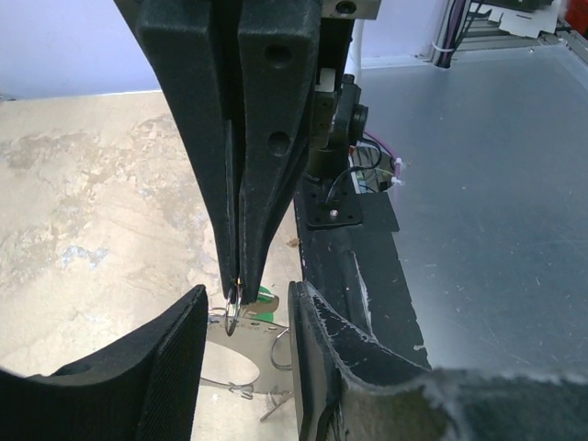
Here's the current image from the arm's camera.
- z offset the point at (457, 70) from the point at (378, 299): 29.1 centimetres
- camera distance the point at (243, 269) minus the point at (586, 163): -40.8 centimetres
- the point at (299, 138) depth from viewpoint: 14.4 centimetres
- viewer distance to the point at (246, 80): 11.6 centimetres
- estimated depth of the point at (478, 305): 43.0 centimetres
